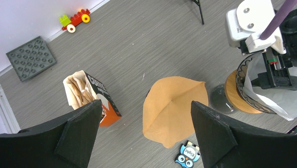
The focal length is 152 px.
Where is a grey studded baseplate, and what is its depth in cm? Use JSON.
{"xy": [31, 57], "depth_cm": 53.1}
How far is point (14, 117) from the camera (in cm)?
50.6
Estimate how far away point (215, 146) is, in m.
0.10
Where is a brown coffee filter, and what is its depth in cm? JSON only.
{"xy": [171, 108], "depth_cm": 29.0}
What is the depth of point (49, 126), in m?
0.08
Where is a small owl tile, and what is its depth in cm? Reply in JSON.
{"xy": [188, 154], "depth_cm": 40.6}
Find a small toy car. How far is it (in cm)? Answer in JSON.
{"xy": [75, 19], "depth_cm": 54.1}
